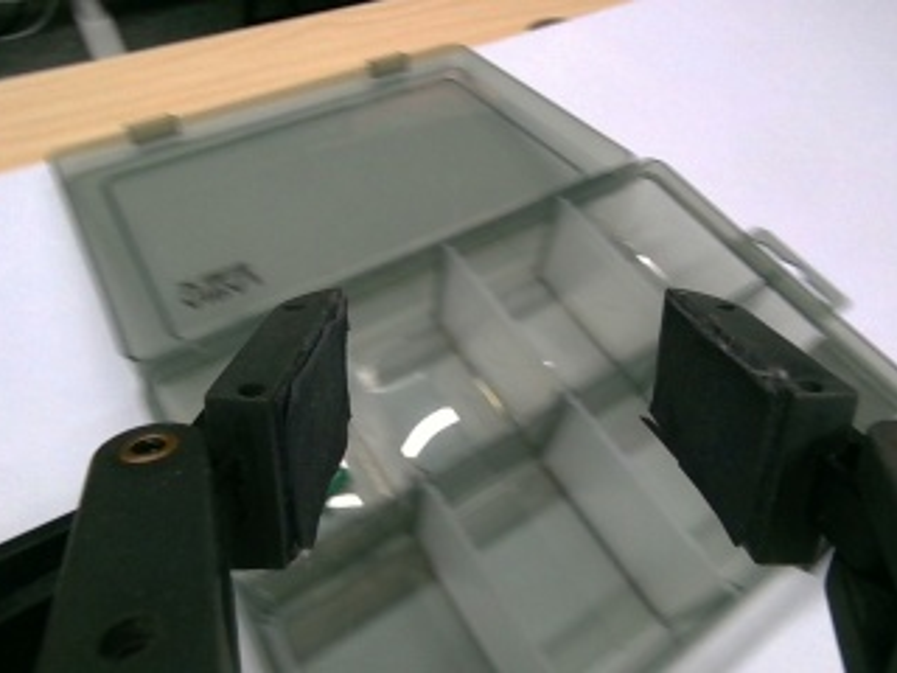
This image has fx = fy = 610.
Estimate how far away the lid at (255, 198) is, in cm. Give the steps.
Actual size ~ 20.0 cm
Edges: (97, 260), (531, 92)
Size in pixels = sqrt((531 - 97)**2 + (260 - 92)**2) = 465 px
Depth = focal length * actual size / size in pixels = 610 * 20.0 / 465 = 26.2 cm
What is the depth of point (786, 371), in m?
0.078
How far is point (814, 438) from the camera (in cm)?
7.5
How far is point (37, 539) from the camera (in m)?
0.066
